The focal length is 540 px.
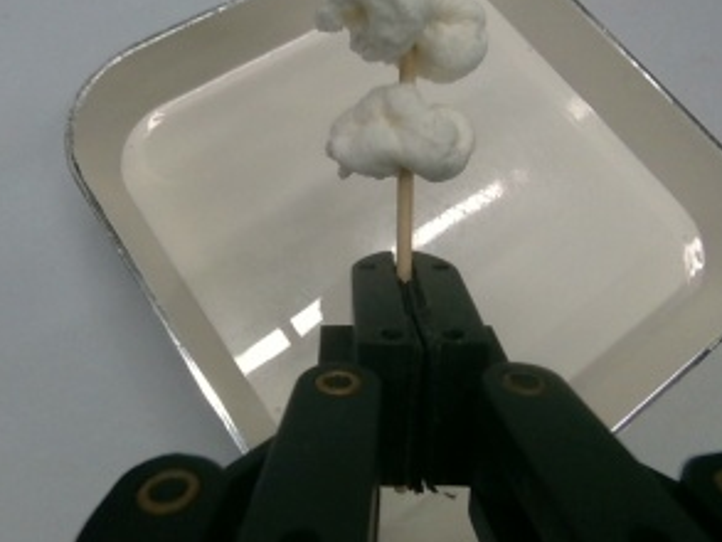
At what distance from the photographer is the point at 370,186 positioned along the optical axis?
0.154 meters

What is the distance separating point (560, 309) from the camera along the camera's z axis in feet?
0.488

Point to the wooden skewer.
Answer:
(405, 222)

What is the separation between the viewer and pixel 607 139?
0.553 feet

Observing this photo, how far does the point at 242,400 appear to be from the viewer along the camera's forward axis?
12.8 cm

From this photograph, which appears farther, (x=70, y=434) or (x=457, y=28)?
(x=70, y=434)

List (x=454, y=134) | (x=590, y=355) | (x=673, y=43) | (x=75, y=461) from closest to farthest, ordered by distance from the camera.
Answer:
1. (x=454, y=134)
2. (x=75, y=461)
3. (x=590, y=355)
4. (x=673, y=43)

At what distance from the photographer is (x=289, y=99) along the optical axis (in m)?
0.161

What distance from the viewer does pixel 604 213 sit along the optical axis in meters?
0.160

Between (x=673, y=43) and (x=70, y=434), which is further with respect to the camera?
(x=673, y=43)

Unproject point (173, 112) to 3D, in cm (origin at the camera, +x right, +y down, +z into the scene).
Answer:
(-5.5, -4.7, 15.5)

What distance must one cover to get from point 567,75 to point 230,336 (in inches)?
5.22

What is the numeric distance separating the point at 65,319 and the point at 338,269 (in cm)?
7.2

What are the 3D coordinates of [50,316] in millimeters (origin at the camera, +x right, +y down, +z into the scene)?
(-80, 12, 134)

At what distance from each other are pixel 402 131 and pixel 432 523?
0.088 meters

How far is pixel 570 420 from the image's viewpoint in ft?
0.211

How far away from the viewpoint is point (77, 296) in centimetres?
13.7

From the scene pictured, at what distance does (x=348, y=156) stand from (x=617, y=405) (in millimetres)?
93
